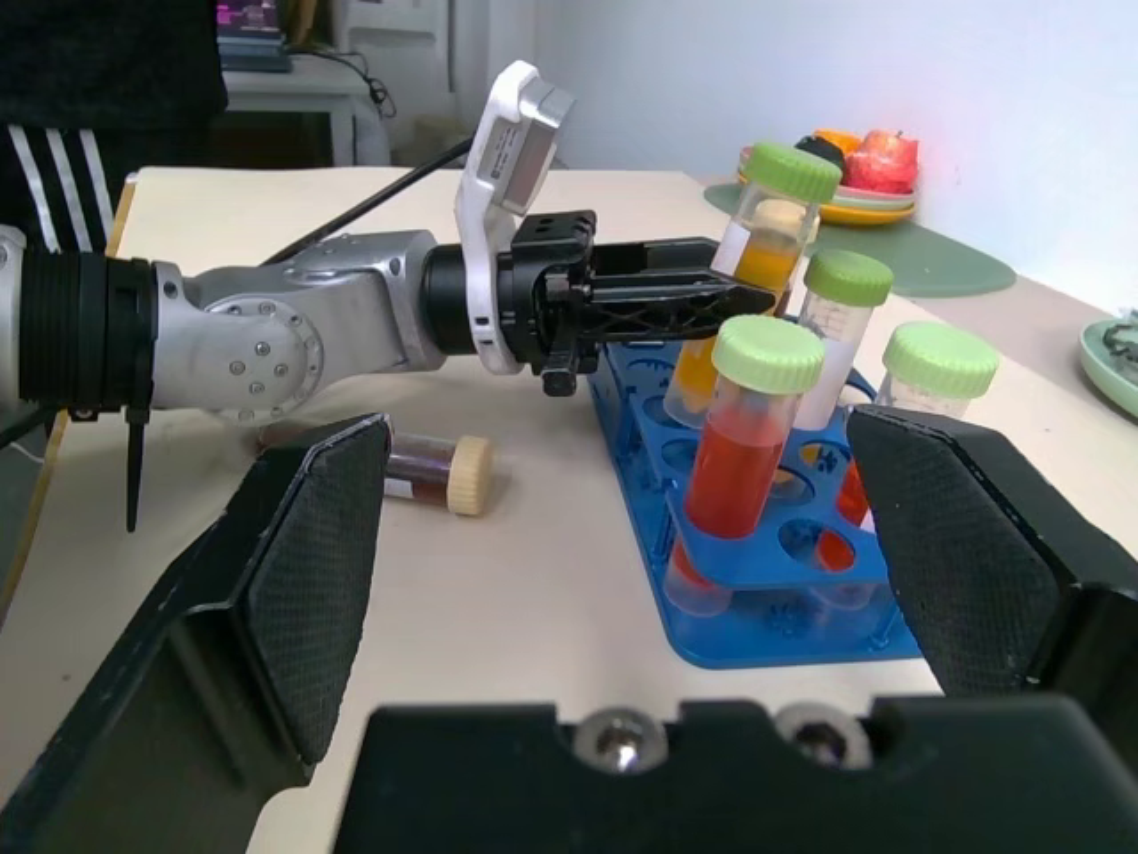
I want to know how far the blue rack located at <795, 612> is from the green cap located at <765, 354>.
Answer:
4.3 inches
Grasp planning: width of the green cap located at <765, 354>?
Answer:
The green cap located at <765, 354>: about 1.2 inches.
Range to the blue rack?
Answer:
Around 10.3 inches.
